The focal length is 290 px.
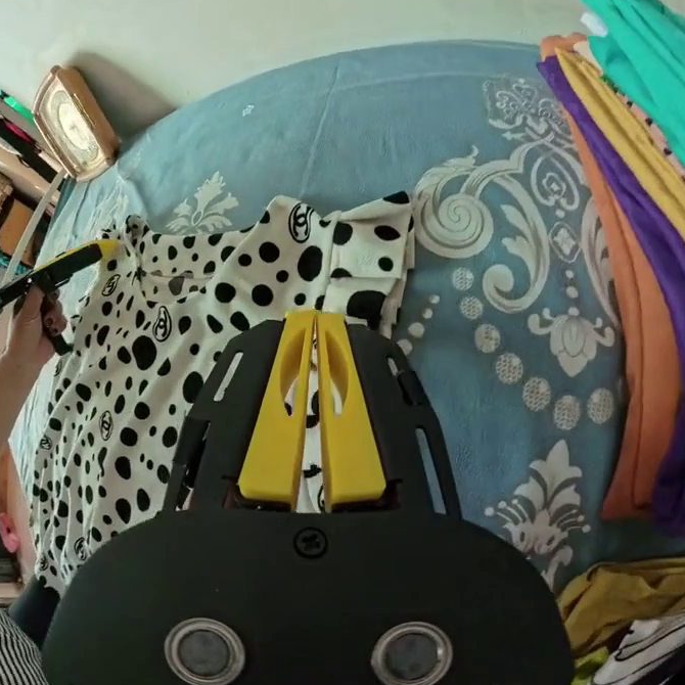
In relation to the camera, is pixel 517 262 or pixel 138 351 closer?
pixel 517 262

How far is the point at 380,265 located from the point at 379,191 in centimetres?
9.8

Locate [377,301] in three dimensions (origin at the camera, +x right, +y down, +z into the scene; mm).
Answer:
(29, -33, 230)

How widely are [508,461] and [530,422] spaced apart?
0.103 feet

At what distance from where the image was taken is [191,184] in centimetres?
39.5

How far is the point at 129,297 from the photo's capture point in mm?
366

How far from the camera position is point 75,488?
314mm

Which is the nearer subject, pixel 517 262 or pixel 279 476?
pixel 279 476

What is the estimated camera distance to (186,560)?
0.040m

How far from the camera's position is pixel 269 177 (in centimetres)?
33.1

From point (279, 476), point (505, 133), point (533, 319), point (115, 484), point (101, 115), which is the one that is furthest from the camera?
point (101, 115)

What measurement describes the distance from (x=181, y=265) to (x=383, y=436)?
0.378m

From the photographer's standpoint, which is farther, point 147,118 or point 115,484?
point 147,118

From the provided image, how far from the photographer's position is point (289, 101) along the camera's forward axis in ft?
1.186

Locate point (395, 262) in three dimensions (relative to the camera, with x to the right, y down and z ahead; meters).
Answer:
(0.045, -0.066, 0.232)

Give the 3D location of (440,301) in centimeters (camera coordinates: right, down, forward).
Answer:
(8.1, -3.3, 22.7)

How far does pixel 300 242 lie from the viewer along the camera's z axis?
10.83 inches

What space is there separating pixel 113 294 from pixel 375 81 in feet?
1.789

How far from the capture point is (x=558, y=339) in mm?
188

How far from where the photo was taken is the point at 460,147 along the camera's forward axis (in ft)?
0.826

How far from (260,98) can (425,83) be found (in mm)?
310

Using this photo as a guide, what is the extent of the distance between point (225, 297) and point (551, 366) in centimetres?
30.4

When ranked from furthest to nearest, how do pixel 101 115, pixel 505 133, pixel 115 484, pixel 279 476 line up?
1. pixel 101 115
2. pixel 115 484
3. pixel 505 133
4. pixel 279 476
